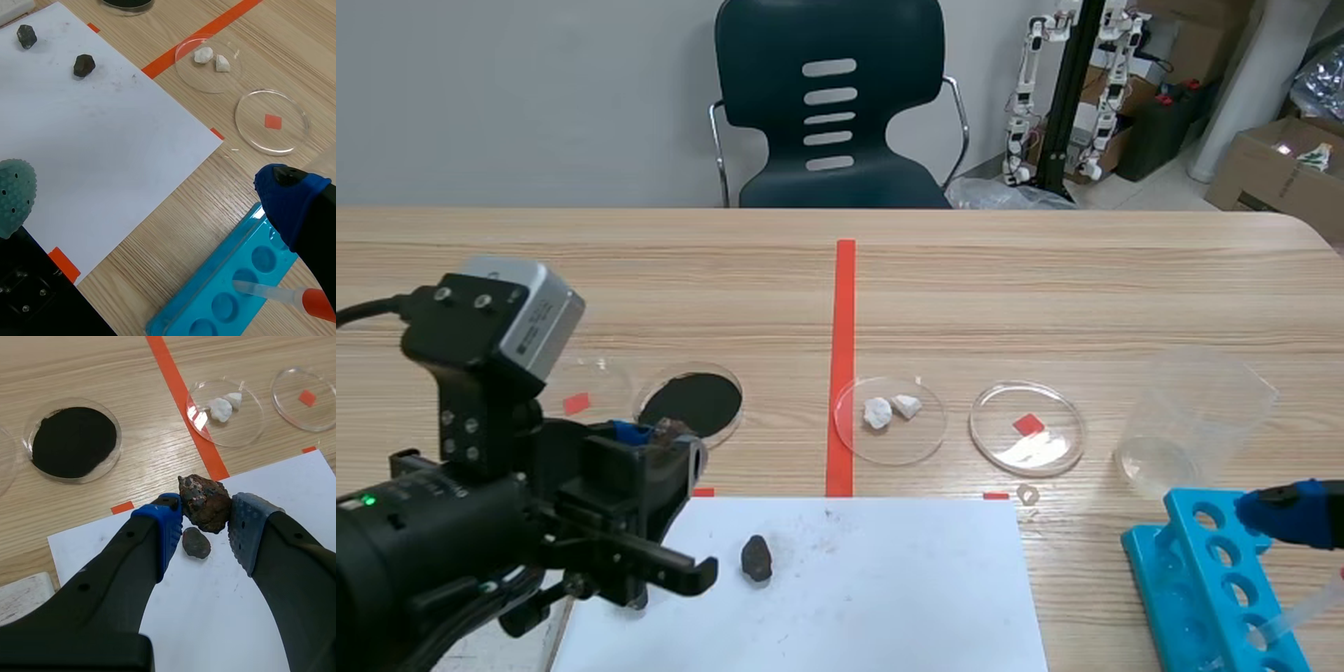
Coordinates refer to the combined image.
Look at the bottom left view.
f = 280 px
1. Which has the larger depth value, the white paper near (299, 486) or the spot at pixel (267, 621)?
The white paper near (299, 486)
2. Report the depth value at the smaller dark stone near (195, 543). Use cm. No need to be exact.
23 cm
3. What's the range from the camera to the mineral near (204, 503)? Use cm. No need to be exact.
14 cm
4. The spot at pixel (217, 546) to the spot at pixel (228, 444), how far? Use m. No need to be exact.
0.11 m
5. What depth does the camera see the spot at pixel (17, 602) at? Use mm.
204 mm
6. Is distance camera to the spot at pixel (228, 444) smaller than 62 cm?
Yep
